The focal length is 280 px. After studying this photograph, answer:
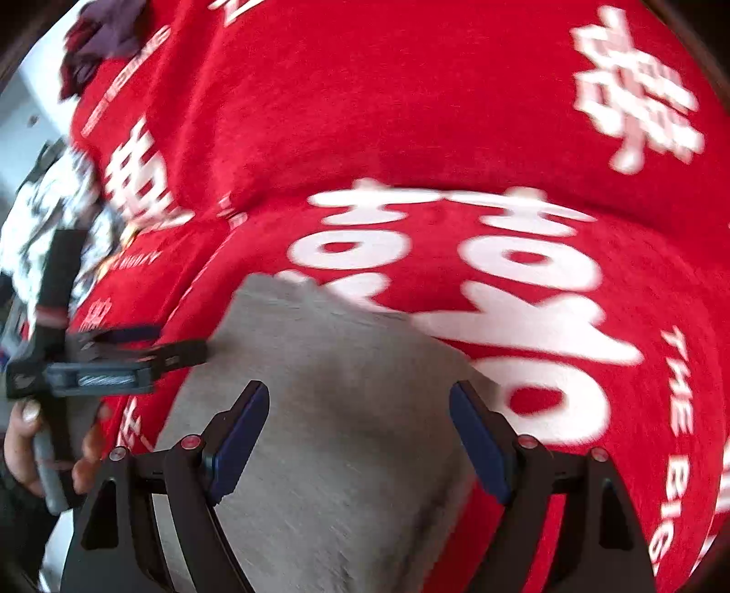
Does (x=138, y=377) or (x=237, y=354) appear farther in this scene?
(x=237, y=354)

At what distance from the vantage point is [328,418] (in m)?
0.171

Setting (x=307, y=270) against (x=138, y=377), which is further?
(x=307, y=270)

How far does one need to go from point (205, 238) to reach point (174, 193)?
12.7 centimetres

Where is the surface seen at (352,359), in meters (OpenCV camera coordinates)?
(-0.004, 0.033, 0.189)

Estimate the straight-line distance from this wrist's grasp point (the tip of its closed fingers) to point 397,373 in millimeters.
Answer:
51

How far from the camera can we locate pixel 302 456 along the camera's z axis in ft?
0.530

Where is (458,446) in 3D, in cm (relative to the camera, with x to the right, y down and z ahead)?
(5.8, 7.9, 14.3)

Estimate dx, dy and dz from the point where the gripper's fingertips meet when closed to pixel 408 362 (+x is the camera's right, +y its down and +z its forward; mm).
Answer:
(31, -3, 46)

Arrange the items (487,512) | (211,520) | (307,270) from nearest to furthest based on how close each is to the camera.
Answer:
(211,520) < (487,512) < (307,270)

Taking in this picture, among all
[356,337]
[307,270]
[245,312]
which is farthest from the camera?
[307,270]

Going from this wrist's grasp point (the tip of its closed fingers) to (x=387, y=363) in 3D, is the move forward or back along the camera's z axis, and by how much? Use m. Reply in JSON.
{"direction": "forward", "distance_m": 0.050}

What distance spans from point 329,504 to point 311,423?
55 mm

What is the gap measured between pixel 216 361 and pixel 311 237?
187 mm

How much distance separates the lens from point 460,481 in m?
0.135

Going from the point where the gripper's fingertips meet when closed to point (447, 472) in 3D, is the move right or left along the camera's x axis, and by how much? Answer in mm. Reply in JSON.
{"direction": "right", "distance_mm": 50}

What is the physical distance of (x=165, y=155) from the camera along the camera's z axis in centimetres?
37.9

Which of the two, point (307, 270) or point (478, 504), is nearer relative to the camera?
point (478, 504)

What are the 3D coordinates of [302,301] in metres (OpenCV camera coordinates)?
(-0.047, -0.008, 0.233)

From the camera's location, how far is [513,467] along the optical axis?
6.2cm

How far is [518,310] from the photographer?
0.198 m

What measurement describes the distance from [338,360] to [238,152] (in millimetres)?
324

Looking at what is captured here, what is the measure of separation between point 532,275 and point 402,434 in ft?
0.575

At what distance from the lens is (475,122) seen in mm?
199

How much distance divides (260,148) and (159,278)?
30.7cm

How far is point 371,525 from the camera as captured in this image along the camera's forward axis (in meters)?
0.128

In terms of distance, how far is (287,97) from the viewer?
0.247 m
